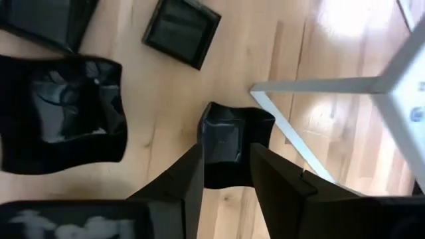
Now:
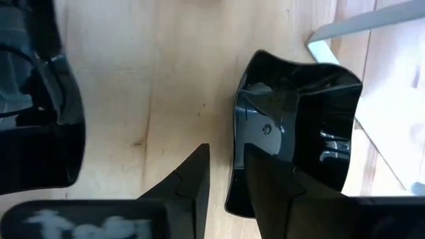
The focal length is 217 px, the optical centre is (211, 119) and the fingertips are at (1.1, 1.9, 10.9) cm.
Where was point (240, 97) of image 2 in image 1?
[204, 123]
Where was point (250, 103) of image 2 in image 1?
[209, 126]
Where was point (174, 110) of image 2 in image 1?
[168, 127]
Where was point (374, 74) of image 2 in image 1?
[299, 109]
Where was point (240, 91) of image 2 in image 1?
[204, 120]
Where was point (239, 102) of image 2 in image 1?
[203, 125]
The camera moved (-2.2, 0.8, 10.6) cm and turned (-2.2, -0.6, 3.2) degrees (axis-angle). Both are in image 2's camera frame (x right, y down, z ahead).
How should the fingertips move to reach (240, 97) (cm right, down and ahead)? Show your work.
In image 1: (204, 123)
Lens distortion: small
Without the rotation = (204, 123) rotated by (2.2, 0.6, -3.2) degrees = (206, 115)
Disparity in x = 206 - 240 = -34 px
Pixels from centre = 206 - 211 = -5 px
Depth = (focal length * move right - pixels from centre * move ahead) / disparity = (217 * (-2.2) - (-5) * 10.6) / (-34) = (-477.4 - (-53)) / (-34) = -424.4 / (-34) = 12.5 cm
Right of the camera = (x - centre x) * depth / focal length = (240 - 211) * 12.5 / 217 = 1.7 cm
Down from the camera = (y - centre y) * depth / focal length = (97 - 119) * 12.5 / 217 = -1.3 cm
Offset = (right, down, depth) - fingertips = (1.7, -1.3, 12.5) - (1.1, 1.9, 10.9) = (0.6, -3.2, 1.6) cm
Between the fingers? no
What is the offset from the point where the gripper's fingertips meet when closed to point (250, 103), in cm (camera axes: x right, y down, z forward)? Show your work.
In image 1: (209, 126)
Lens distortion: small
Without the rotation = (209, 126) rotated by (2.2, 0.6, -3.2) degrees = (211, 118)
Disparity in x = 211 - 250 = -39 px
Pixels from centre = 211 - 211 = 0 px
Depth = (focal length * move right - pixels from centre * move ahead) / disparity = (217 * (-2.2) - 0 * 10.6) / (-39) = (-477.4 - 0) / (-39) = -477.4 / (-39) = 12.2 cm
Right of the camera = (x - centre x) * depth / focal length = (250 - 211) * 12.2 / 217 = 2.2 cm
Down from the camera = (y - centre y) * depth / focal length = (103 - 119) * 12.2 / 217 = -0.9 cm
Offset = (right, down, depth) - fingertips = (2.2, -0.9, 12.2) - (1.1, 1.9, 10.9) = (1.1, -2.8, 1.3) cm
Between the fingers? no
